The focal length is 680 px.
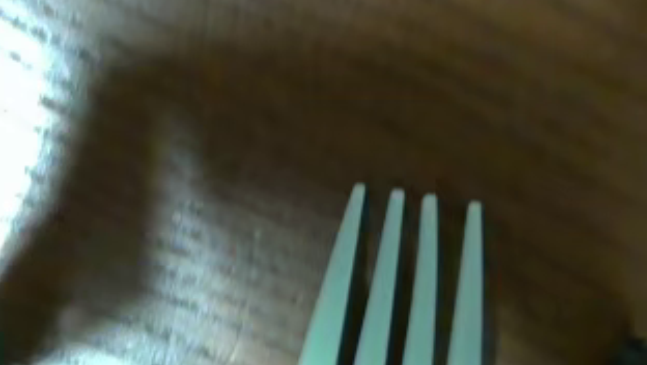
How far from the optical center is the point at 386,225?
0.298ft

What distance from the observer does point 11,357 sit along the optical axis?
10.0cm

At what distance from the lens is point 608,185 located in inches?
3.50

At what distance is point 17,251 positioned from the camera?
0.306 feet

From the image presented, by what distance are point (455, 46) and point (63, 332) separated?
0.068 m

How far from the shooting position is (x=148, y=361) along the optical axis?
100 millimetres

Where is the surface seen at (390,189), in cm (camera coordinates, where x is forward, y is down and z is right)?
(9.0, 0.1, 0.9)

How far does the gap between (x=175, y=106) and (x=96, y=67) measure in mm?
11

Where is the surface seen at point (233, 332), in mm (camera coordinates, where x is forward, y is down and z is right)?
(97, 21, -13)

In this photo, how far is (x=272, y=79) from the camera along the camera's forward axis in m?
0.084

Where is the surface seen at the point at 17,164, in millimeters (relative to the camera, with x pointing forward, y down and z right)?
(89, -2, -41)

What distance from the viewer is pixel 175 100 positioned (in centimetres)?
8.5

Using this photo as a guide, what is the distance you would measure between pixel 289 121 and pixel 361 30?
15 millimetres

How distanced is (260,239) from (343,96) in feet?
0.075

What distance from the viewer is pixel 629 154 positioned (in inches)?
3.44

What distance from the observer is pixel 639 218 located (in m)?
0.091

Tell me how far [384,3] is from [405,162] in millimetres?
21
